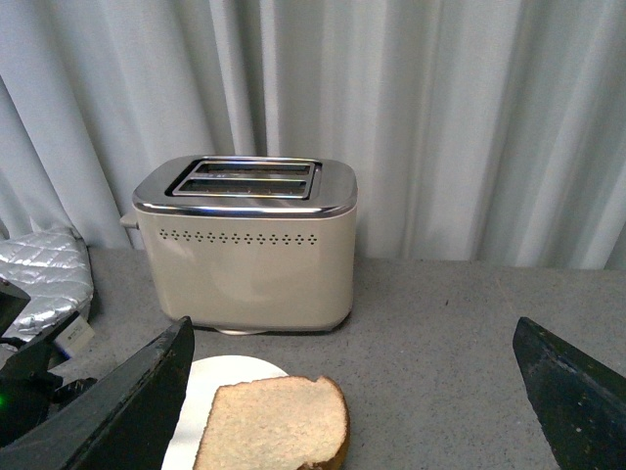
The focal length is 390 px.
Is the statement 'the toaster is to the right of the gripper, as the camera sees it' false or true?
false
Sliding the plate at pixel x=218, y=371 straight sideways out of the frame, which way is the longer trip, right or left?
right
